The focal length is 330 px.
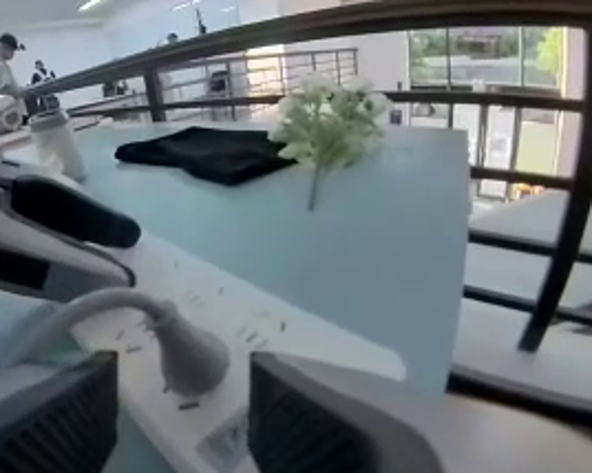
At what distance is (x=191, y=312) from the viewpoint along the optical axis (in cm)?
16.9

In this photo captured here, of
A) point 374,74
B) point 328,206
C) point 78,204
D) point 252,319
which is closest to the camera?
point 252,319

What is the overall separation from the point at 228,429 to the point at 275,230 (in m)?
0.209

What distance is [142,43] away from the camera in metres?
4.783

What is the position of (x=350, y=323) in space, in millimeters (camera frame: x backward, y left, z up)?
(-210, -34, -53)

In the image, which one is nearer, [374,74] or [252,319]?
[252,319]

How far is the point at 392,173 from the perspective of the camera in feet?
1.409

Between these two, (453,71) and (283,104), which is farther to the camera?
(453,71)

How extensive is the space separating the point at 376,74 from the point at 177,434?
280.28 inches

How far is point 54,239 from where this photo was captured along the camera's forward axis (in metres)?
0.144

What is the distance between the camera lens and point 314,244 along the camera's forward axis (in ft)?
0.955

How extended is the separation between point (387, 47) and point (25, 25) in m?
6.880

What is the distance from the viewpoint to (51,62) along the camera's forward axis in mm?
4399

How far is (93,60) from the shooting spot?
494.6cm

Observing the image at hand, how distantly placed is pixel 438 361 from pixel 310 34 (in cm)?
89.2

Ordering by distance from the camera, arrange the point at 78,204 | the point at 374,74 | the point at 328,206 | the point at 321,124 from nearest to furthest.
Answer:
the point at 78,204 → the point at 328,206 → the point at 321,124 → the point at 374,74

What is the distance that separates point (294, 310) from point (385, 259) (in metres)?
0.119

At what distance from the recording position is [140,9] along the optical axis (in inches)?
183.14

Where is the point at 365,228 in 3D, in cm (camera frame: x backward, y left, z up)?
(-31.1, -6.2, 0.6)

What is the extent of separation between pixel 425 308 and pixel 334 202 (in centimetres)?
16.9

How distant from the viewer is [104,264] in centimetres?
16.1

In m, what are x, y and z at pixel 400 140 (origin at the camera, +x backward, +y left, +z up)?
(-0.562, -0.180, 0.155)

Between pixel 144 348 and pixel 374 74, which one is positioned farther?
pixel 374 74
